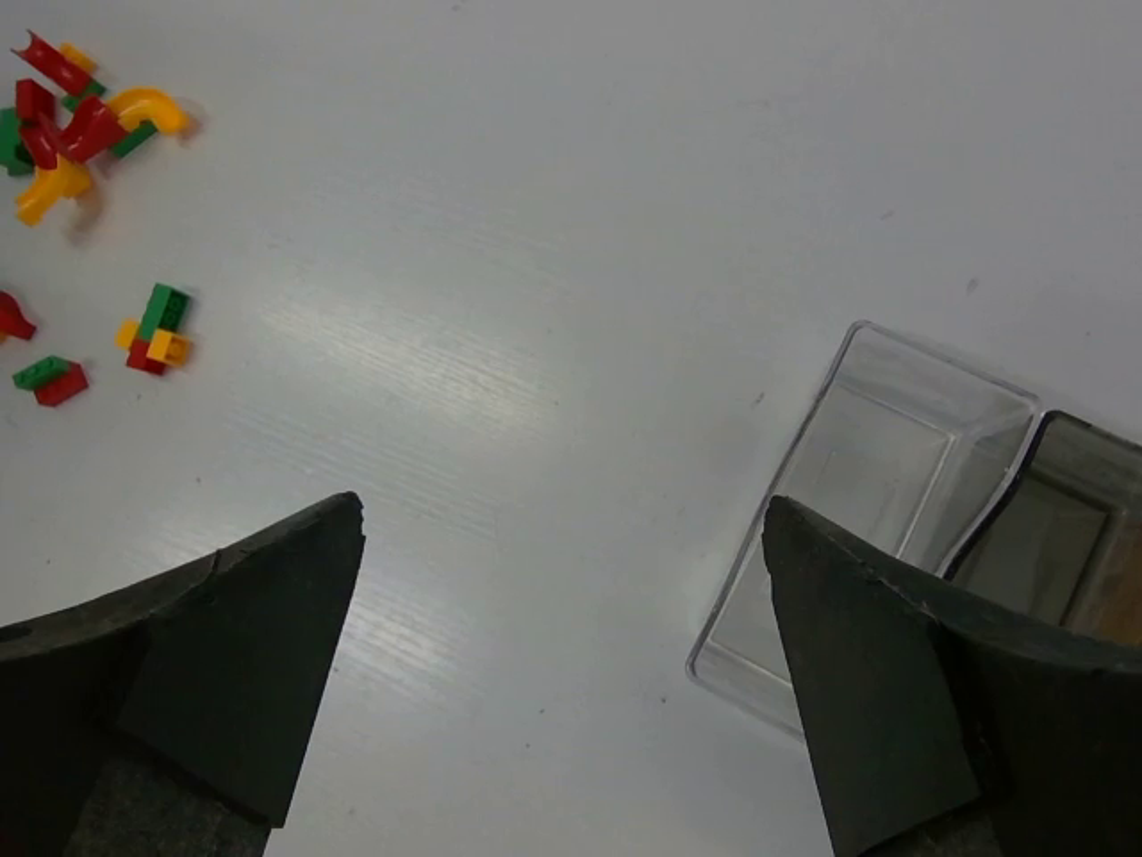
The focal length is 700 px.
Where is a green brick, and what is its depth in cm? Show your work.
Pixel: (45, 370)
Edges: (17, 385), (65, 361)
Span in the image = sqrt((65 - 17)^2 + (385 - 361)^2) = 54 px
Real span ≈ 2.7 cm
Distance = focal length * real span / span in the image = 700 * 2.7 / 54 = 35.0 cm
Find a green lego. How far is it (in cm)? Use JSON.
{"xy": [168, 304], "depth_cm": 37.0}
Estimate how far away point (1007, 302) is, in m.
0.34
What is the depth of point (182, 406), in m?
0.38
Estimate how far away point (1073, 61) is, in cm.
35.2
